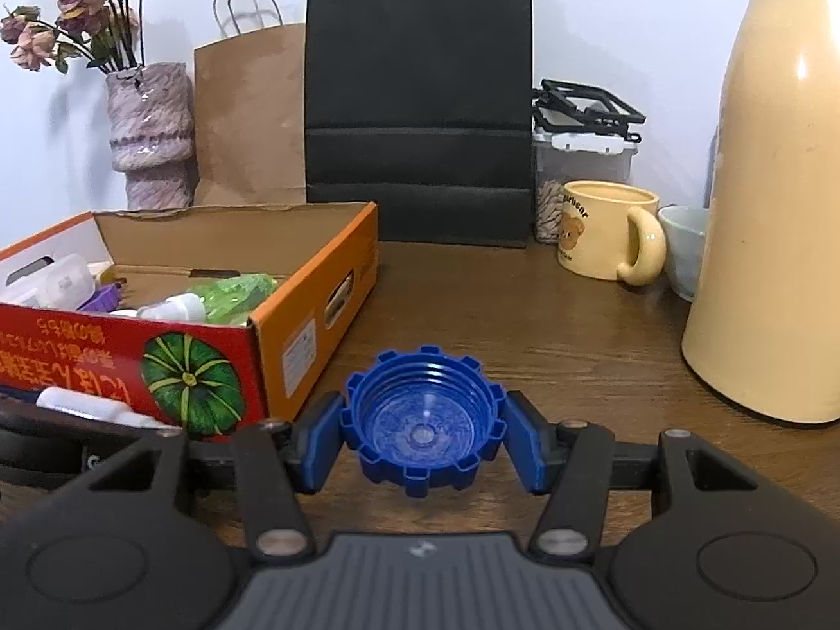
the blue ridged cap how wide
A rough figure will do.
45 mm
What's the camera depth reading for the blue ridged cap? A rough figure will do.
145 mm
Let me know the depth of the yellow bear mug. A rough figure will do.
405 mm
